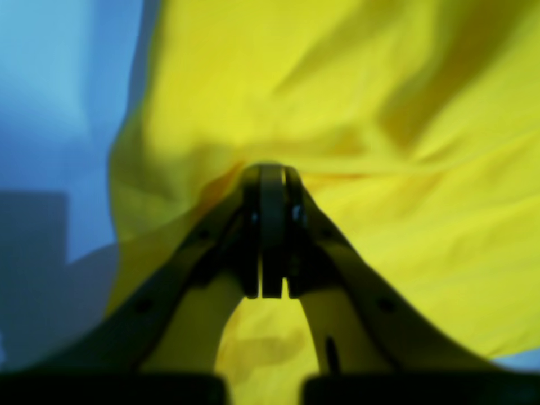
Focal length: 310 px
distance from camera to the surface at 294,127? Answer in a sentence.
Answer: From the viewpoint of this photo, the surface at 294,127 is 135 millimetres away.
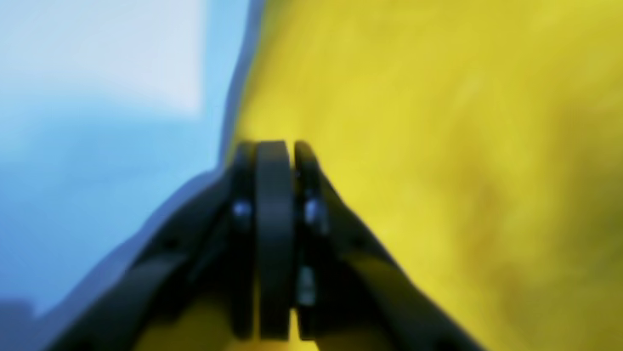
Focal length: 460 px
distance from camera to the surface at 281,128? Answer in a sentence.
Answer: From the viewpoint of this photo, the surface at 281,128 is 128 millimetres away.
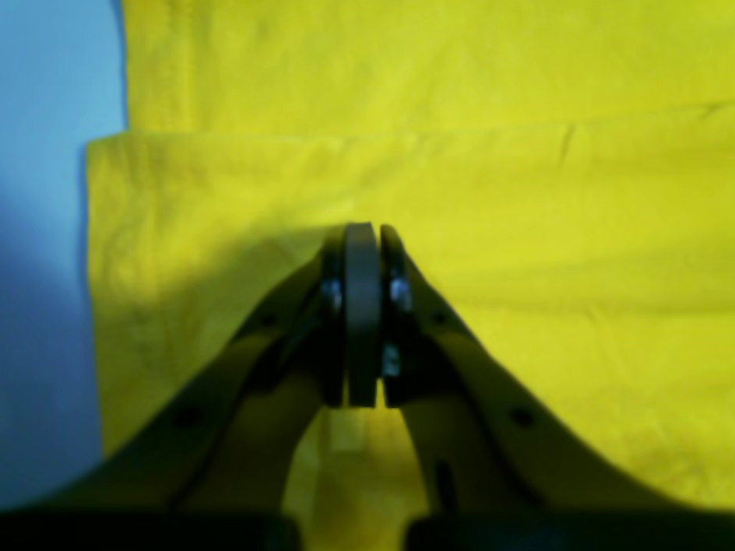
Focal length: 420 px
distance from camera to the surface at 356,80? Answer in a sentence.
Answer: From the viewpoint of this photo, the surface at 356,80 is 132 millimetres away.
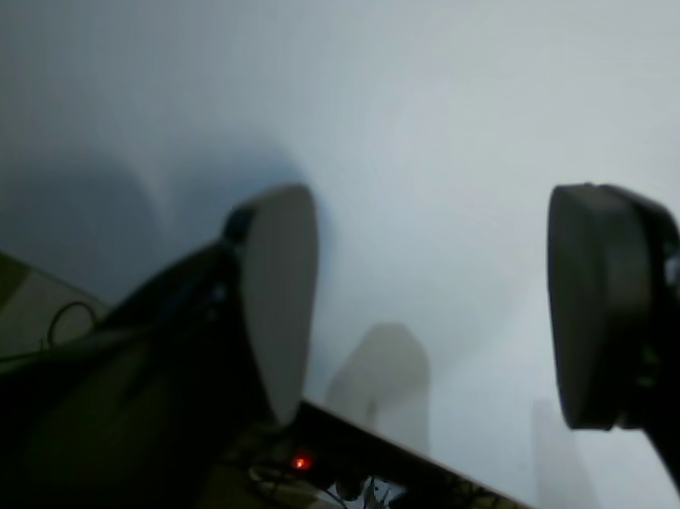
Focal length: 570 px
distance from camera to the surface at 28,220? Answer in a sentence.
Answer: From the viewpoint of this photo, the surface at 28,220 is 220 millimetres away.
